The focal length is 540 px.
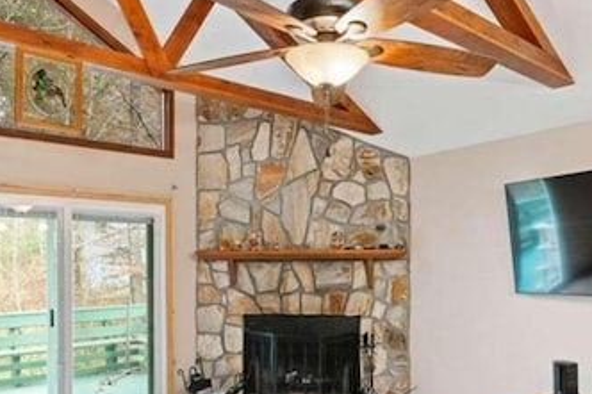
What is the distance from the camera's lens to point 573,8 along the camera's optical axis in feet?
9.94

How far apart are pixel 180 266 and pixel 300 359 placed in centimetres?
140

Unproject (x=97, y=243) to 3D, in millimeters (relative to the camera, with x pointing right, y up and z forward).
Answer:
(-1701, -412, 4631)

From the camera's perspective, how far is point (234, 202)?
517 centimetres

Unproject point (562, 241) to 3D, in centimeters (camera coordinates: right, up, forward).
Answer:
(184, -32, 366)

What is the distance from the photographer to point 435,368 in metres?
4.54

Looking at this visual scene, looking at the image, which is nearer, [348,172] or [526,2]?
[526,2]

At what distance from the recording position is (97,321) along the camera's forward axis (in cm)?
456

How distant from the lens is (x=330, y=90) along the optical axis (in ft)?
7.93

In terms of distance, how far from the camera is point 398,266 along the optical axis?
4.86 m

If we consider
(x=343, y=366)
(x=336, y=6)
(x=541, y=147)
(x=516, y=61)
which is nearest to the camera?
(x=336, y=6)

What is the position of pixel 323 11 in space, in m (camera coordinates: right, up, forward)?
(0.11, 0.72, 2.20)

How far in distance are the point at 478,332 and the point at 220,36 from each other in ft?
10.3

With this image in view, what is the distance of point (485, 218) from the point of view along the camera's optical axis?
4267 mm

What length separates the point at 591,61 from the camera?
325 centimetres

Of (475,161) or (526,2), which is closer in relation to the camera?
(526,2)

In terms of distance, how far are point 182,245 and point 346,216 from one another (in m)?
1.55

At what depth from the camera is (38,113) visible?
4.38 meters

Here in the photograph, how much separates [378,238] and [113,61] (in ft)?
8.71

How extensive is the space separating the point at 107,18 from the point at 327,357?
3583 millimetres

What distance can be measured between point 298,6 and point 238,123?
306cm

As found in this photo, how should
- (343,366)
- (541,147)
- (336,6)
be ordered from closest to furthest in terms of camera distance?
(336,6) → (541,147) → (343,366)
